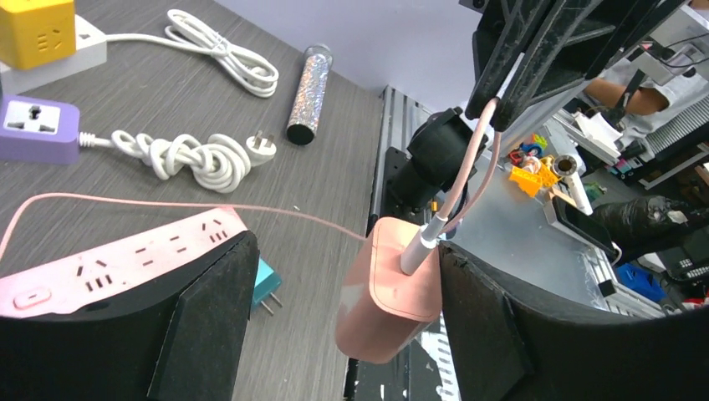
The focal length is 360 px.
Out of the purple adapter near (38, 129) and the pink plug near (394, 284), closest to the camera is the pink plug.
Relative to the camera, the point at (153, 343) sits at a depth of 7.0 cm.
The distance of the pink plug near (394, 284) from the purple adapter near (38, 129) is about 34.7 cm.
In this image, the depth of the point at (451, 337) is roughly 12.7 cm.
